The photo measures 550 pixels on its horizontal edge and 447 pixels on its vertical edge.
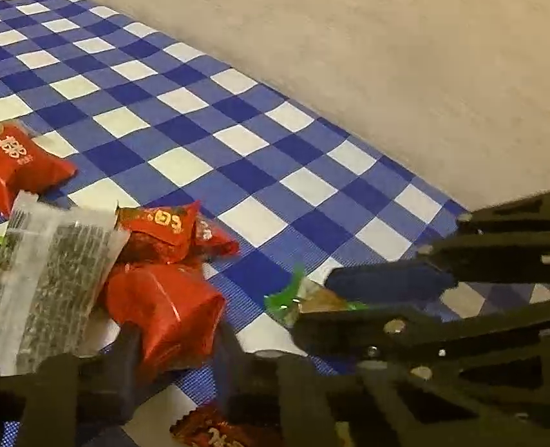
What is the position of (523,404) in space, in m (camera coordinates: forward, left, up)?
(0.110, -0.069, -0.047)

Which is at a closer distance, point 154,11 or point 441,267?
point 441,267

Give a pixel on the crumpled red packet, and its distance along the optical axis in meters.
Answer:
[166,308], 0.152 meters

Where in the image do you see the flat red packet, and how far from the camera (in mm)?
(11, 163), 197 mm

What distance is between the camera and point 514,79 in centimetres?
27.7

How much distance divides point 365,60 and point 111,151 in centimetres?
19.2

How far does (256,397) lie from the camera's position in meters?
0.10

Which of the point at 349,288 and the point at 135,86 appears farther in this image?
the point at 135,86

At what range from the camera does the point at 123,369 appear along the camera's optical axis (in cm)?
10.2

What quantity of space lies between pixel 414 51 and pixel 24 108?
26.7 centimetres

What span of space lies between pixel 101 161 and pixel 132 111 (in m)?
0.06

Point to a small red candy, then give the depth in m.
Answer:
(172, 227), 0.206 m

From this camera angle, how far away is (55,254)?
0.17 meters

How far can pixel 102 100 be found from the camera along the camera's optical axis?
0.31 metres

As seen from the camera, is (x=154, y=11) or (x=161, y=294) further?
(x=154, y=11)

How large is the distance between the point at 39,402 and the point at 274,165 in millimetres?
242

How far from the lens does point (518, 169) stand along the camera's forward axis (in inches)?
11.83

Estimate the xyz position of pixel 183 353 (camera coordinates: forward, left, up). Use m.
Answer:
(0.151, 0.029, -0.043)

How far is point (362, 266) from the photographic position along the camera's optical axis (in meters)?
0.21

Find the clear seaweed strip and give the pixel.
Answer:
(50, 285)

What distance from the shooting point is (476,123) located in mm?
306
